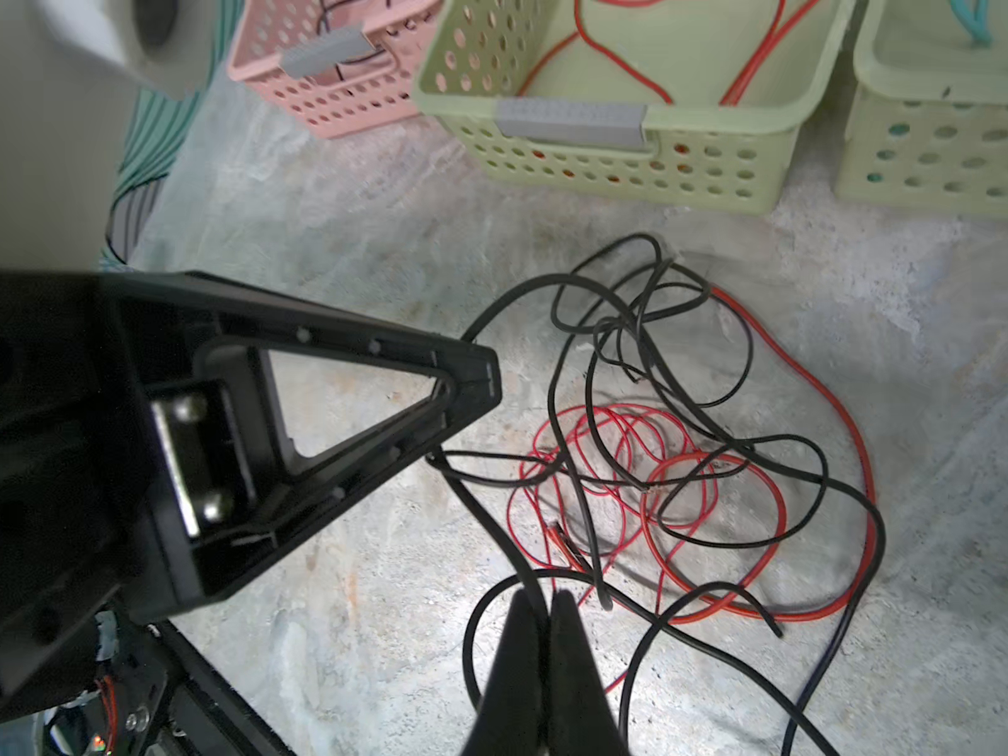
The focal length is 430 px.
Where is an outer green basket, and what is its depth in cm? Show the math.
Location: (710, 155)
Edge pixels: (419, 106), (815, 106)
Apparent size = 815 - 419 = 396 px
Actual size ≈ 19.3 cm
Distance = focal length · actual size / apparent size = 430 · 19.3 / 396 = 21.0 cm
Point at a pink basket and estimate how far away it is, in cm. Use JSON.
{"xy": [327, 58], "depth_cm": 30.0}
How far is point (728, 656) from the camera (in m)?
0.20
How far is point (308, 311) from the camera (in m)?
0.09
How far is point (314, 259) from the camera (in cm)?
37.5
